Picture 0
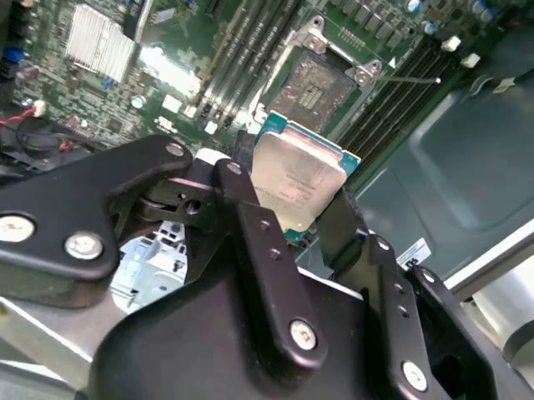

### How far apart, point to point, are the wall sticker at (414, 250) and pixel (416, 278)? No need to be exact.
118 millimetres.

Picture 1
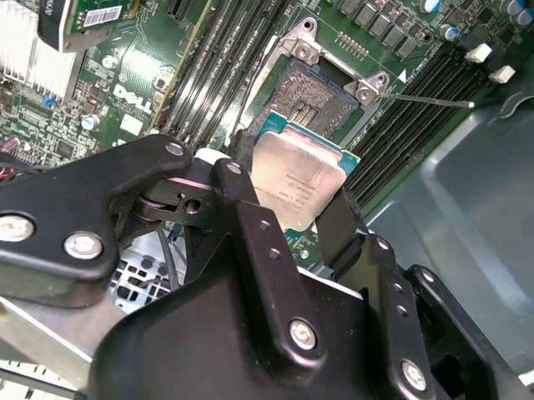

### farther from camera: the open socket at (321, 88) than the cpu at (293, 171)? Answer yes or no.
Yes.

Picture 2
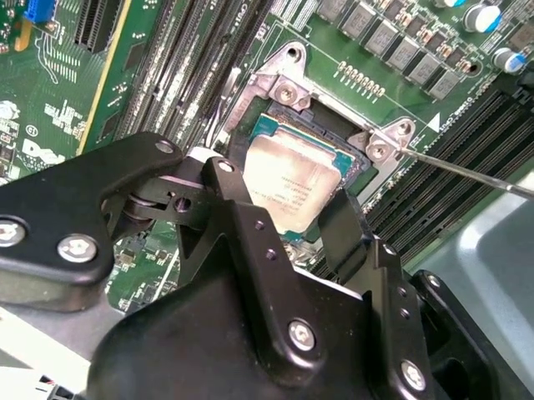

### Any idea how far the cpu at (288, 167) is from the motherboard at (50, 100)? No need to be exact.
105 millimetres.

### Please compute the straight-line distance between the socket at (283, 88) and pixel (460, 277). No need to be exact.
123 millimetres.

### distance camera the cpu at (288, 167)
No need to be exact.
141 millimetres.

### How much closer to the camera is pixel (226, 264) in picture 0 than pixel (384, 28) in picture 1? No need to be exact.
103 millimetres.

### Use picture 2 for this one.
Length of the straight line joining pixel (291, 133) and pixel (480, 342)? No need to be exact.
95 millimetres.

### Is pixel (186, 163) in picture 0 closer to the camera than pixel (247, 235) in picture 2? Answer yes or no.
No.

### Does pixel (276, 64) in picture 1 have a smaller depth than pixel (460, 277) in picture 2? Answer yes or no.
No.

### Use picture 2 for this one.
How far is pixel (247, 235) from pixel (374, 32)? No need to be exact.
86 millimetres.

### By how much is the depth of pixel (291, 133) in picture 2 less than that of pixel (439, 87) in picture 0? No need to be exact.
121 millimetres.

